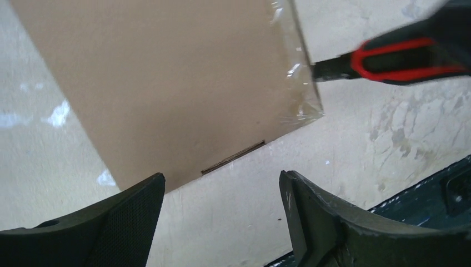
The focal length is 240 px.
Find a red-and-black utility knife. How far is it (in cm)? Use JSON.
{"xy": [399, 58], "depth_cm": 12.9}
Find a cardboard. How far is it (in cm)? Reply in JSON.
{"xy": [170, 68], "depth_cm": 17.1}
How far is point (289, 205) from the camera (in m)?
0.132
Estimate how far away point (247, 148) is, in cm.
20.2
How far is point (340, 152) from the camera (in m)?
0.310
